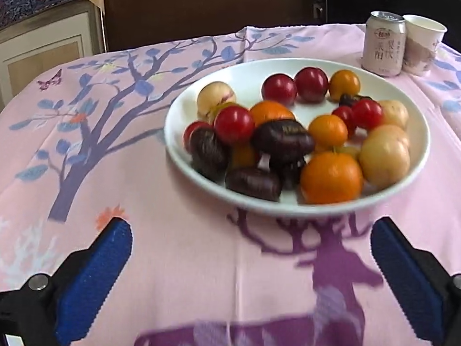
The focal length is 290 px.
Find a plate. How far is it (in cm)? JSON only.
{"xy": [245, 78], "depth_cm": 36.5}
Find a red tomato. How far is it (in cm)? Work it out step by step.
Position in the image: (235, 125)
Edges: (216, 134), (252, 116)
Size in pixels = √((252 − 216)² + (134 − 116)²) = 40 px
Physical size ≈ 2.9 cm
Distance from the camera = focal length × physical size ÷ size in pixels = 290 × 2.9 ÷ 40 = 21.0 cm
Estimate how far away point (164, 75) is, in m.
0.43
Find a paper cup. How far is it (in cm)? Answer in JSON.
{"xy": [423, 32], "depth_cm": 35.9}
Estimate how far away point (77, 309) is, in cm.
6.3
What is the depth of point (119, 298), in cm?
16.6
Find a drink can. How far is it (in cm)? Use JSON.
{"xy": [386, 28], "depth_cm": 36.4}
